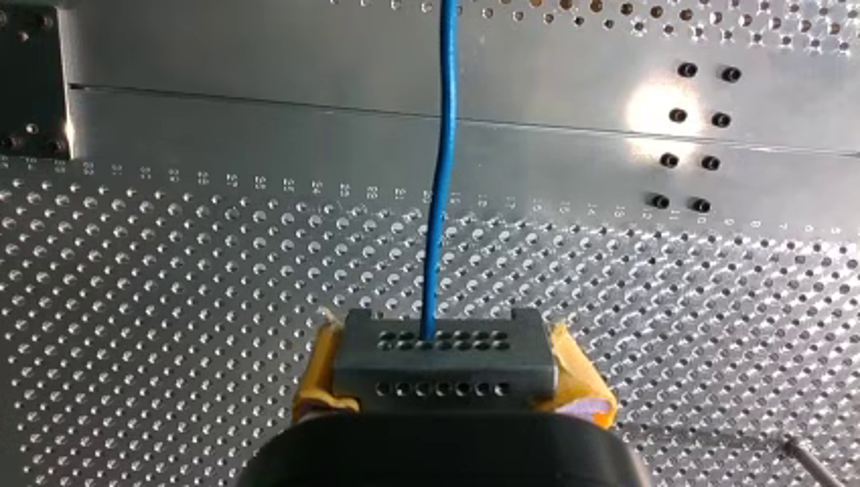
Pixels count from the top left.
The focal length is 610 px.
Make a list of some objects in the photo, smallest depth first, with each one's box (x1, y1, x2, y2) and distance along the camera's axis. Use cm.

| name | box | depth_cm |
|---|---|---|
| black screw | [720, 67, 742, 83] | 41.1 |
| black metal plate | [0, 4, 69, 160] | 41.5 |
| black screw | [0, 136, 22, 150] | 42.1 |

